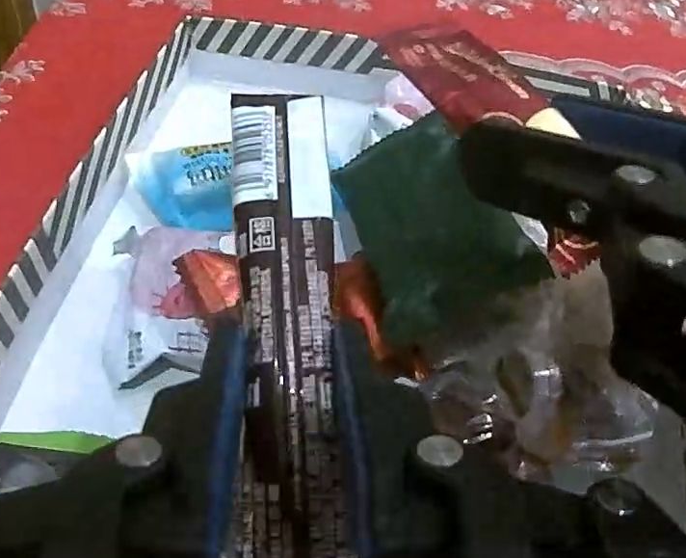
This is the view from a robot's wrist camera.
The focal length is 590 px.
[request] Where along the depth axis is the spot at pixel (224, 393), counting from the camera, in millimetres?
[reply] 96 millimetres
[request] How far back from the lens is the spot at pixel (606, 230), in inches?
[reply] 3.6 inches
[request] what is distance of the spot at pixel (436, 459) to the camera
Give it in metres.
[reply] 0.081 metres
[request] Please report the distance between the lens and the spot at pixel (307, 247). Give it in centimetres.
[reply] 13.5 centimetres
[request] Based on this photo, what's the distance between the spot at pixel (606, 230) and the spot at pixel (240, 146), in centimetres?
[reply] 9.3 centimetres
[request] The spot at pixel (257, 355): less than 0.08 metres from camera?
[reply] nope
